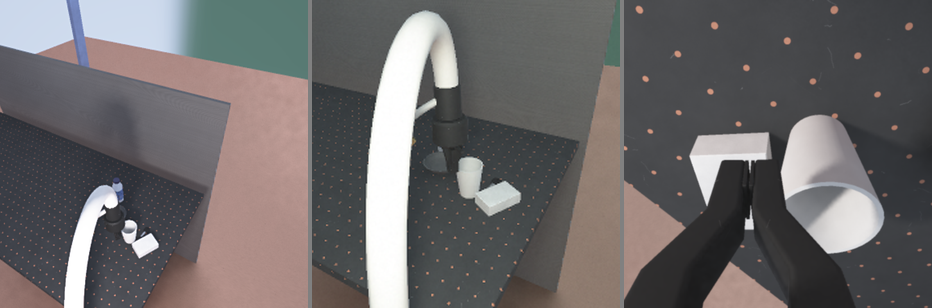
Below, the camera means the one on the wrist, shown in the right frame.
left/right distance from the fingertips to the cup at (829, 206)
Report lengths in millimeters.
right by 52 millimeters
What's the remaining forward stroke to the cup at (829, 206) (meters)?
about 0.058 meters
